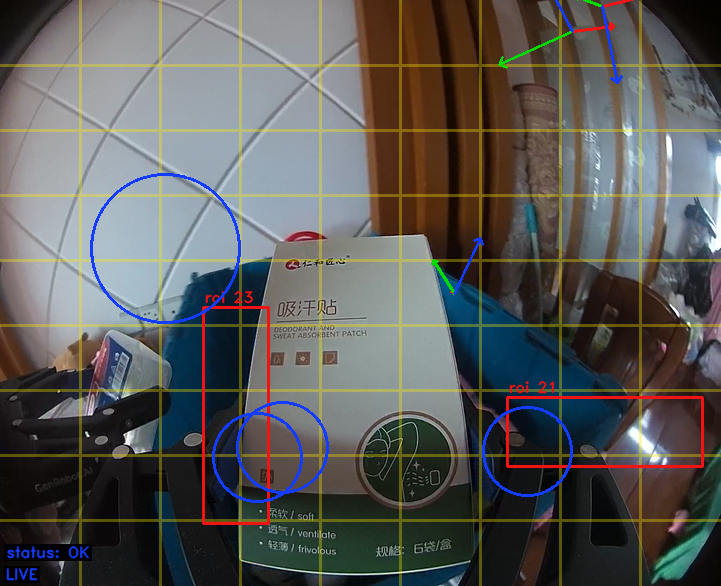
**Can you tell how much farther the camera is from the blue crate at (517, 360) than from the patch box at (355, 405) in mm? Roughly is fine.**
Around 188mm

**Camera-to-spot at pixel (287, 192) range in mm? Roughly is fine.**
Around 706mm

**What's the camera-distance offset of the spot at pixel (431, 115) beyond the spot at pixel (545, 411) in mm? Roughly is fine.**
Around 342mm

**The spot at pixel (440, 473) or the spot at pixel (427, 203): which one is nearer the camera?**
The spot at pixel (440, 473)

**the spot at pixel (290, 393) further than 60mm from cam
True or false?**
True

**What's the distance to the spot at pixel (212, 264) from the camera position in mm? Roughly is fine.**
Around 720mm

